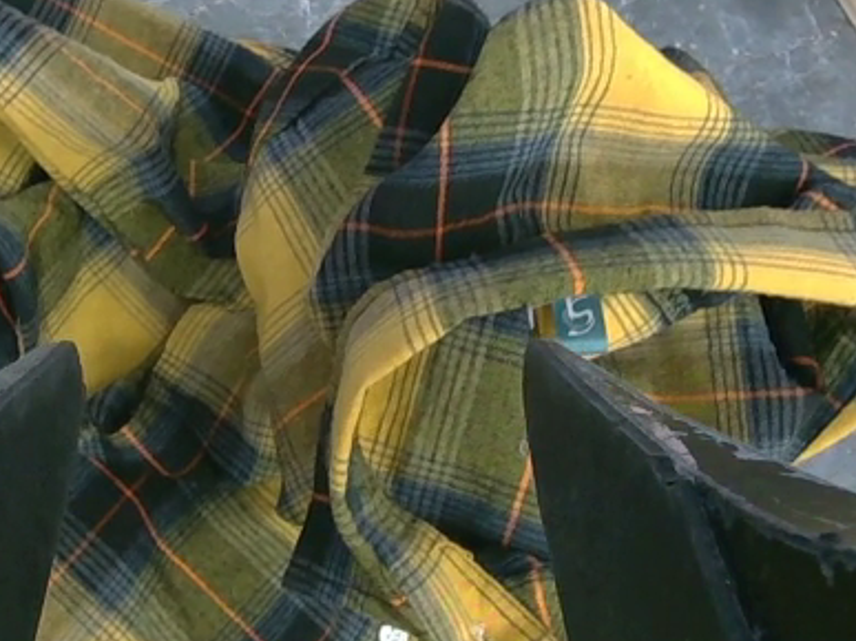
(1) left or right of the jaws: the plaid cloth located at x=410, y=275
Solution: right
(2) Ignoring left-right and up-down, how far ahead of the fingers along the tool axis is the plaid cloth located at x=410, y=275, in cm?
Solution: around 6 centimetres
